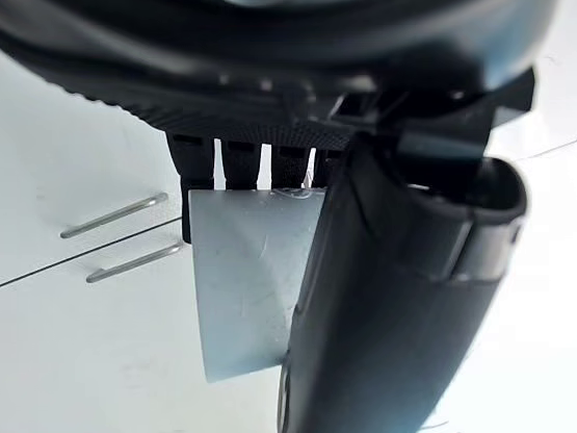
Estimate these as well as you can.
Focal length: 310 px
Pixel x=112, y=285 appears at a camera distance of 41.7cm.
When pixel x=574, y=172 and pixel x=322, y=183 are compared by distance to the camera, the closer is pixel x=322, y=183.
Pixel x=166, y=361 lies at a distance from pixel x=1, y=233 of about 26.9cm.
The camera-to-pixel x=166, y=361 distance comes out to 44.4cm.
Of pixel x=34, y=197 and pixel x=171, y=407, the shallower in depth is pixel x=34, y=197.
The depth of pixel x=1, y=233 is 41.1cm.
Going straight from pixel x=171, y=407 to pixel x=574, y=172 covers 67.3cm.
